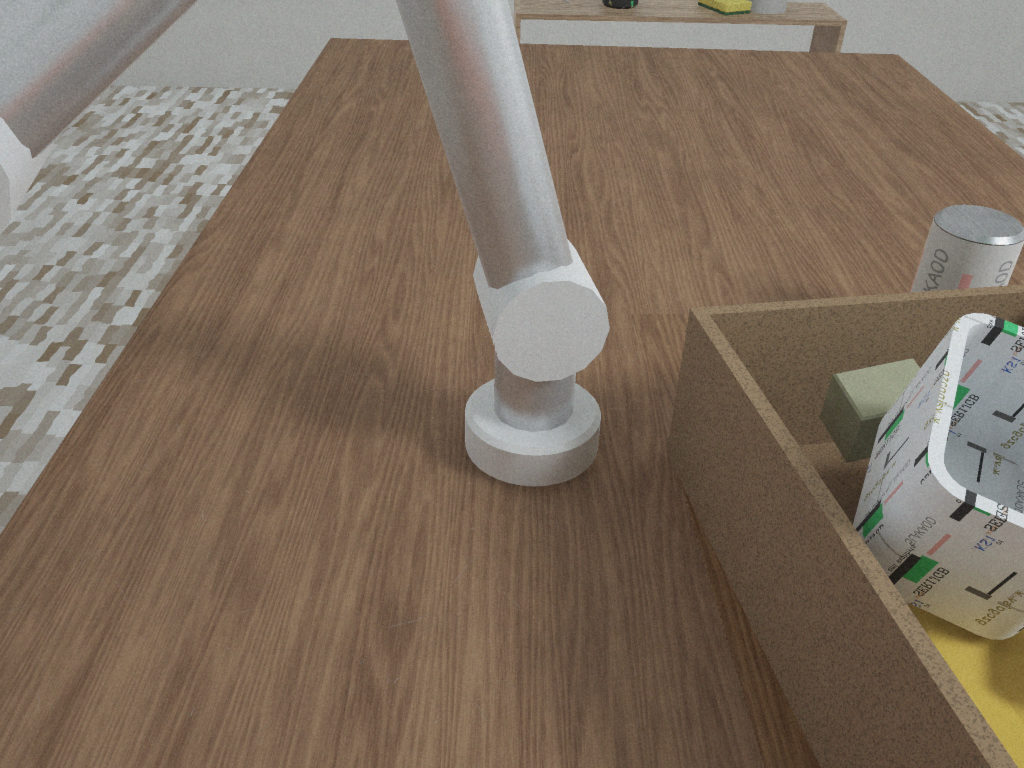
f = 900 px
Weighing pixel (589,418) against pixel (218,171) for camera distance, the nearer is pixel (589,418).
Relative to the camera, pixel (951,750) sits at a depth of 338 millimetres.
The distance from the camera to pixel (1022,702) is 420 millimetres.
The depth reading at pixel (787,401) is 621 millimetres.
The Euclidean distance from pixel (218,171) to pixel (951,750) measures 3104 millimetres.
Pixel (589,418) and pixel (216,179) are 2720 millimetres apart.
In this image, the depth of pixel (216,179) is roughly 3022 millimetres.
